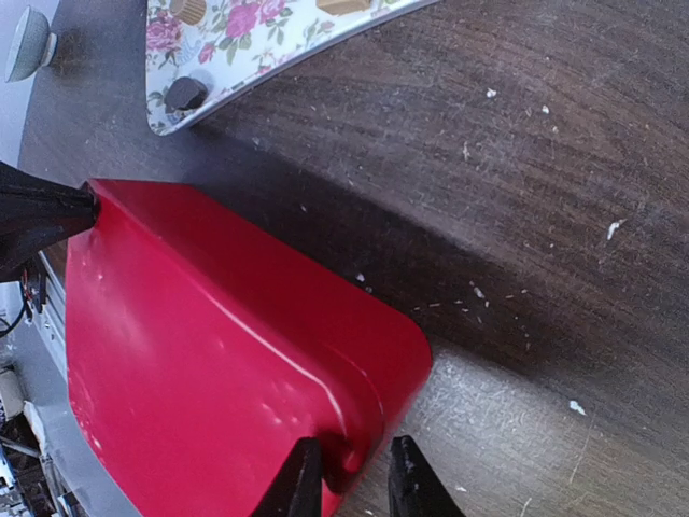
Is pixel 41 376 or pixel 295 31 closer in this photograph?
pixel 295 31

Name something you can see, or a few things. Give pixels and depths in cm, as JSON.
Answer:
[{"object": "dark wooden table", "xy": [538, 215], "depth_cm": 11.8}]

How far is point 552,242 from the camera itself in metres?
0.117

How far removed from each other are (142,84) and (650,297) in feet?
1.051

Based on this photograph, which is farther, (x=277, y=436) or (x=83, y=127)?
(x=83, y=127)

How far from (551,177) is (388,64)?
8.0 centimetres

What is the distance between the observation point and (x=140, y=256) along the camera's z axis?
122 mm

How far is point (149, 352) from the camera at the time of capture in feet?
0.408

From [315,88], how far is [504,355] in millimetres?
139

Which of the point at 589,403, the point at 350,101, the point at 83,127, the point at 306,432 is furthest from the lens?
the point at 83,127

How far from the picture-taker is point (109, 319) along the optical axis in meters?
0.140

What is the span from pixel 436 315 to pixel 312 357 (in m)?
0.064

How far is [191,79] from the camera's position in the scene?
171 mm

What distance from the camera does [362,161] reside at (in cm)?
14.8

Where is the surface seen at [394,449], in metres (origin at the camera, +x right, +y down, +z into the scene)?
(0.011, 0.049, 0.083)

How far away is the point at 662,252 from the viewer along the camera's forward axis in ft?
0.319

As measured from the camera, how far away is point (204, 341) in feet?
0.349

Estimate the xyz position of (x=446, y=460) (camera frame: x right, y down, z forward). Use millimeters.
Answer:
(43, 90, 141)
